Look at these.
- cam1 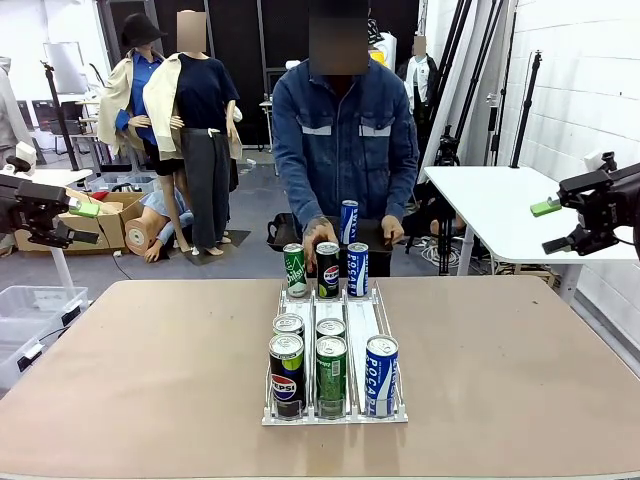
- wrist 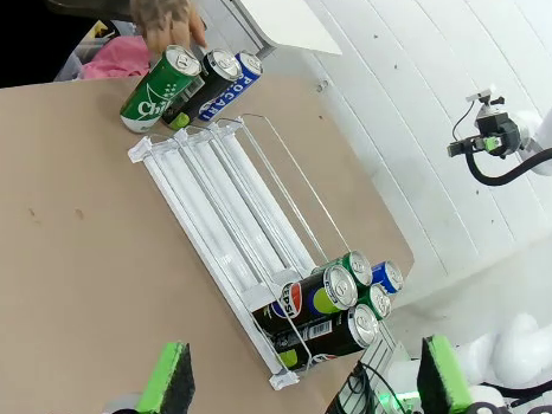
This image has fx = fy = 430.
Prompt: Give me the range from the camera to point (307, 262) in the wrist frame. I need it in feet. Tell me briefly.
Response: 2.3 ft, roughly.

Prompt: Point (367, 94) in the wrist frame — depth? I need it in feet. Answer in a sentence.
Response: I'd estimate 5.9 ft.

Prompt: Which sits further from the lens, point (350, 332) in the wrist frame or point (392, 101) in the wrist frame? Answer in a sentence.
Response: Point (392, 101) in the wrist frame, it's more distant.

